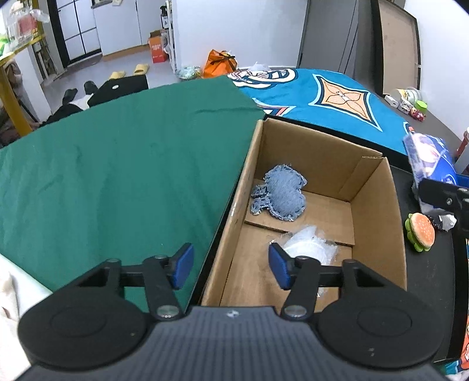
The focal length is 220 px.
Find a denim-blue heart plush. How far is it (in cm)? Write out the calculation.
Location: (283, 198)
Endpoints: (274, 217), (285, 164)
Apparent size = √((285 − 274)² + (217 − 164)²) = 54 px
Real size ≈ 6.2 cm
Depth = focal length × real size / apparent size = 220 × 6.2 / 54 = 25.3 cm
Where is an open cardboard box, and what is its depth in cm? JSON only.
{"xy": [372, 205], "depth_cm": 20.1}
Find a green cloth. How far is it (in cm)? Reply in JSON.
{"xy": [117, 176], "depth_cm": 30.3}
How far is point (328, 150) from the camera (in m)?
0.215
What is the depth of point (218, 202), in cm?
27.7
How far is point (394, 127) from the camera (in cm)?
38.9
